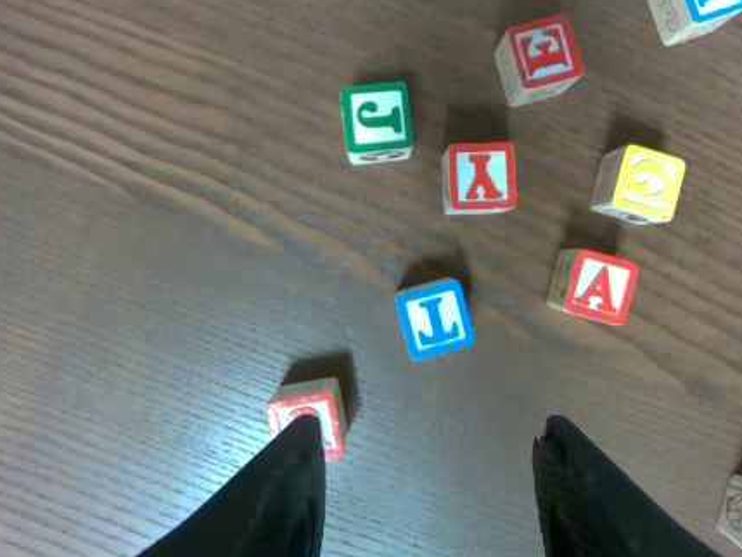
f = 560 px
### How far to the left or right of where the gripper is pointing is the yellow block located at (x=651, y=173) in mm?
105 right

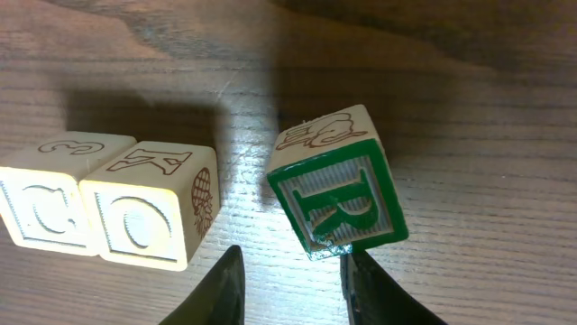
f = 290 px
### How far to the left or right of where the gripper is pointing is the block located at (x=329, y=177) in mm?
11 right

